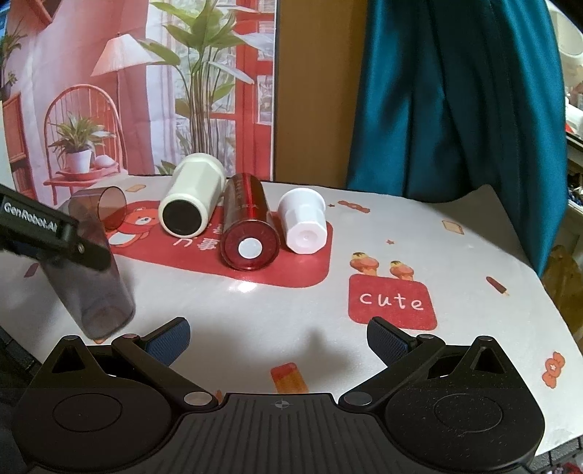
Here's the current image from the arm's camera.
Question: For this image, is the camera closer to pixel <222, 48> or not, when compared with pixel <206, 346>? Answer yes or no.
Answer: No

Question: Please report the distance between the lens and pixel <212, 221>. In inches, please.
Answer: Around 15.5 inches

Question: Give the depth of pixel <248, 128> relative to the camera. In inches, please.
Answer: Around 28.3 inches

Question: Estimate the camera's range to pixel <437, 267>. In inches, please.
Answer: Around 12.4 inches

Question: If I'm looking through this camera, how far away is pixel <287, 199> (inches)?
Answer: Around 13.5 inches

